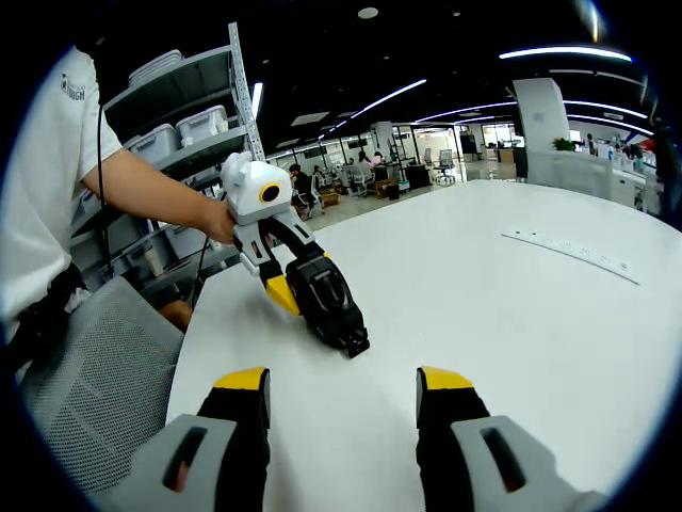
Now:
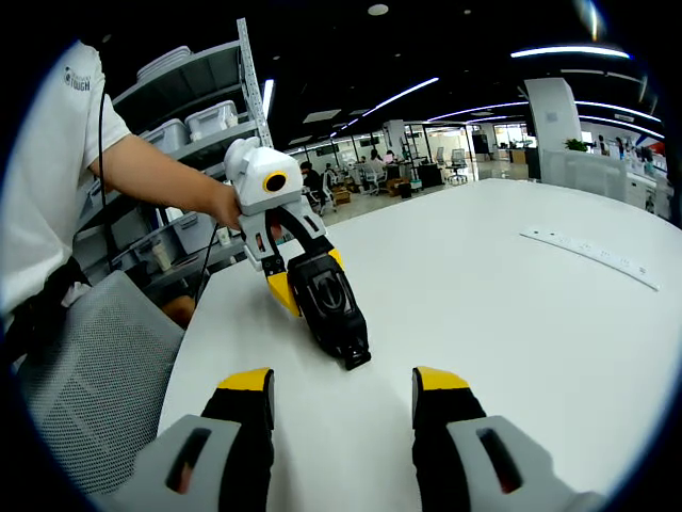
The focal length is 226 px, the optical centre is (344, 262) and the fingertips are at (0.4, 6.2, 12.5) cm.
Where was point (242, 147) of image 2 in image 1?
[237, 161]
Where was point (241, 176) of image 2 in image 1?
[236, 188]
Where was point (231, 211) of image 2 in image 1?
[224, 224]
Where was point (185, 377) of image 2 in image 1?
[188, 377]
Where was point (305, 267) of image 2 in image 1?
[305, 268]
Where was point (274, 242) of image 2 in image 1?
[269, 249]
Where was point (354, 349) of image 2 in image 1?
[354, 338]
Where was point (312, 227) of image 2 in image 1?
[303, 234]
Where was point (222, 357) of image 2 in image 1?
[221, 357]
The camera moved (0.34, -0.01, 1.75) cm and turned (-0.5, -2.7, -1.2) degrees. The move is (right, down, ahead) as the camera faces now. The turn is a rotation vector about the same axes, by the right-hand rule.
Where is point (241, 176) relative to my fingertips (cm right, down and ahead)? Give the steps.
Match in image 1: (236, 188)
Lens distortion: too large to triangulate
Estimated depth ≈ 21.5 cm
Right of the camera ≈ -11.3 cm
Down from the camera ≈ -9.4 cm
From the fingertips = (right, down, depth) − fingertips = (-11.3, -9.4, 21.5) − (0.4, 6.2, 12.5) = (-11.7, -15.6, 9.0) cm
Is that point where the fingertips would close? no
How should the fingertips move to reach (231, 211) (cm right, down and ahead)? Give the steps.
Match in image 1: (224, 224)
Lens distortion: too large to triangulate
Estimated depth ≈ 25.9 cm
Right of the camera ≈ -14.5 cm
Down from the camera ≈ -6.5 cm
From the fingertips = (right, down, depth) − fingertips = (-14.5, -6.5, 25.9) − (0.4, 6.2, 12.5) = (-14.9, -12.7, 13.4) cm
Is that point where the fingertips would close? no
